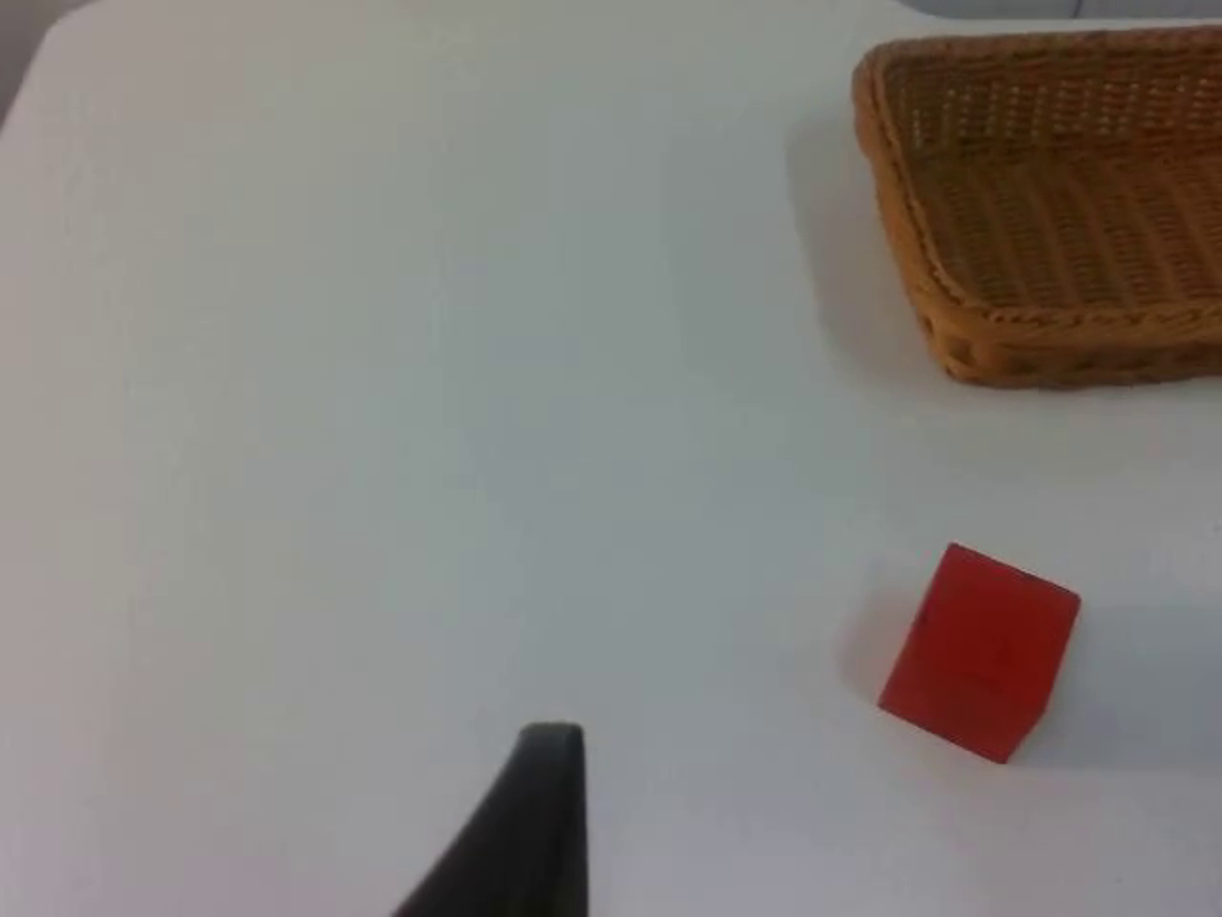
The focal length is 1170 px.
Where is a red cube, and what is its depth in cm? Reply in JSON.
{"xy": [980, 648], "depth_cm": 39.6}
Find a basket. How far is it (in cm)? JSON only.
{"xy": [1039, 209], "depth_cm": 57.7}
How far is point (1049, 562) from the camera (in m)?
0.473
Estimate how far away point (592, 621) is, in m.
0.456
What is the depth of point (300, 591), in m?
0.463
